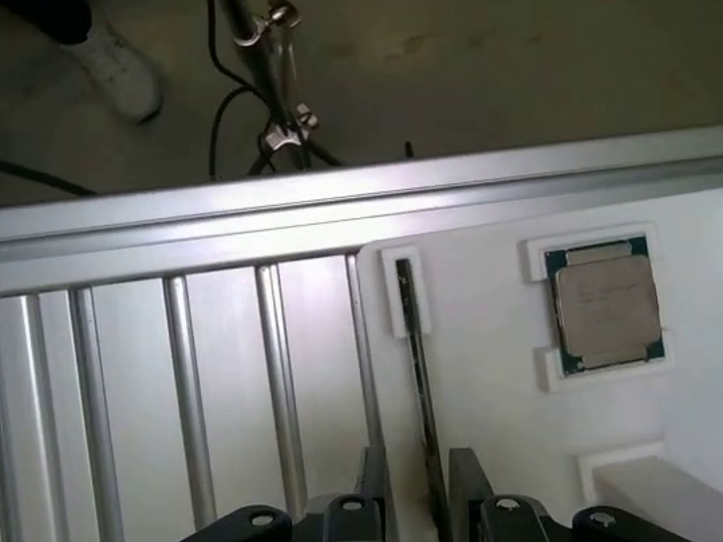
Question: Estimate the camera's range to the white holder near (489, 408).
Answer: 223 millimetres.

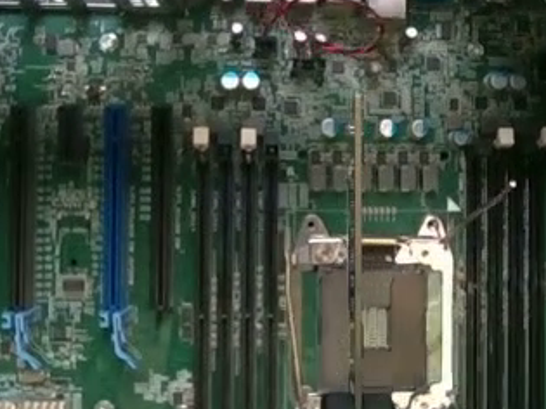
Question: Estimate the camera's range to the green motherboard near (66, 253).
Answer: 314 millimetres.

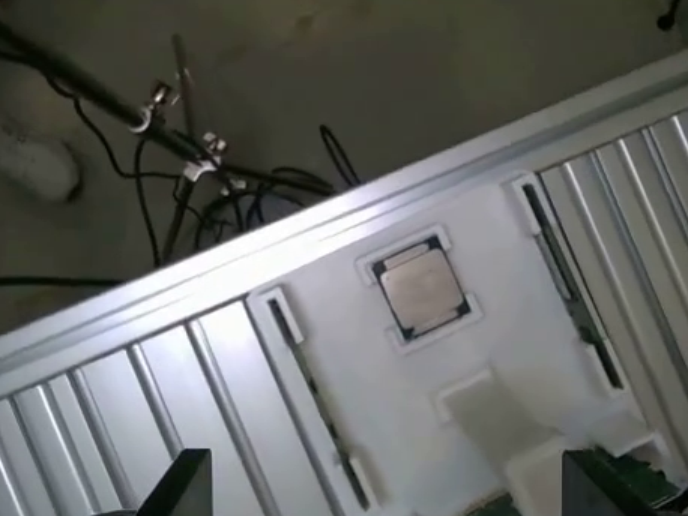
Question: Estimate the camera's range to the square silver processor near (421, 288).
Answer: 360 millimetres.

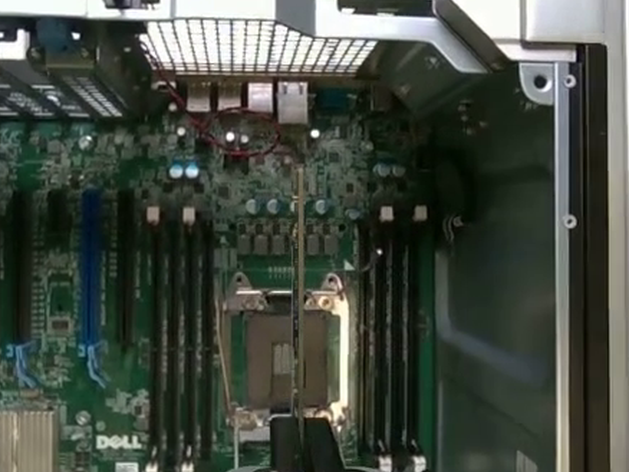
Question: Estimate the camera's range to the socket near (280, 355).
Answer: 344 millimetres.

